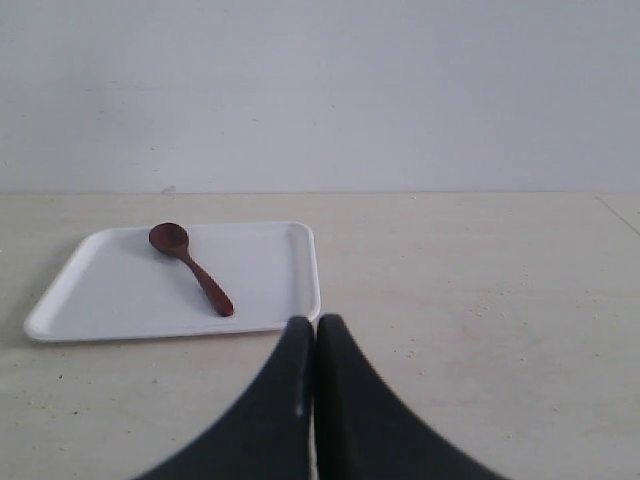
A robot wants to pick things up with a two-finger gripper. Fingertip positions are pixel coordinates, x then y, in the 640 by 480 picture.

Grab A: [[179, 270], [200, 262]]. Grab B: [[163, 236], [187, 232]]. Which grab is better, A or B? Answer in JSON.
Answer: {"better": "A", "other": "finger_hits_object"}

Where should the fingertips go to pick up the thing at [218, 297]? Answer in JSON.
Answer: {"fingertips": [[178, 274], [208, 265]]}

